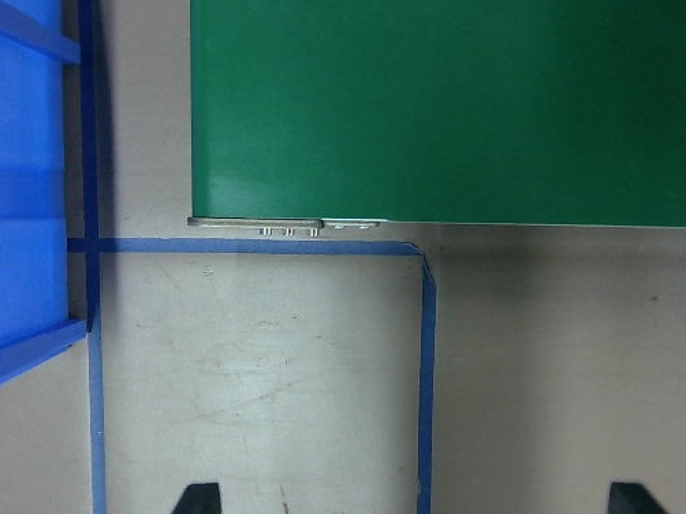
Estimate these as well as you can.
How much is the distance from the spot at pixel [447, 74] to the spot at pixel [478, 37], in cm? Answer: 3 centimetres
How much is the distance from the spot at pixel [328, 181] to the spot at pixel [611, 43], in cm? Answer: 18 centimetres
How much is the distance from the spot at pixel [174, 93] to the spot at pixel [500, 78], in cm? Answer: 22 centimetres
